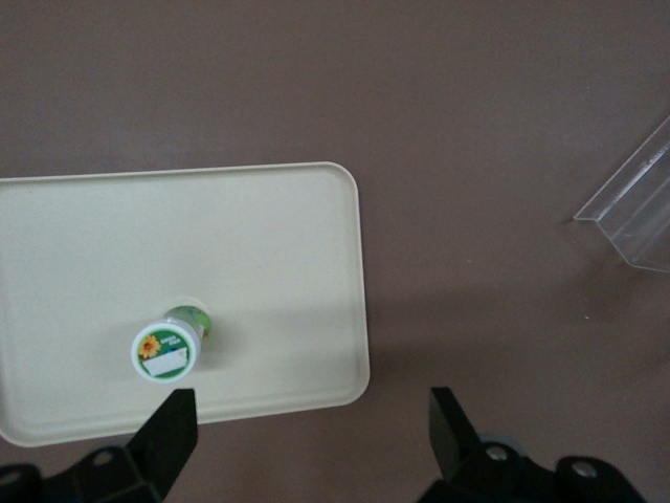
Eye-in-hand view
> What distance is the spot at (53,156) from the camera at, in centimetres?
Roughly 40.2 centimeters.
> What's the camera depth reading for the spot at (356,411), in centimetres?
Approximately 46.6 centimeters.
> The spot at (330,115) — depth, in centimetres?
Around 43.7 centimeters.
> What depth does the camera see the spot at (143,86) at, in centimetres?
It's about 40.9 centimeters away.
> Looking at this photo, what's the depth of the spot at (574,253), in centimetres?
That's 49.2 centimeters.
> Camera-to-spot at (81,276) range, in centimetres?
Somewhere near 41.3 centimeters.
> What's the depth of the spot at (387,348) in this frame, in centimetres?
Maybe 46.6 centimeters.
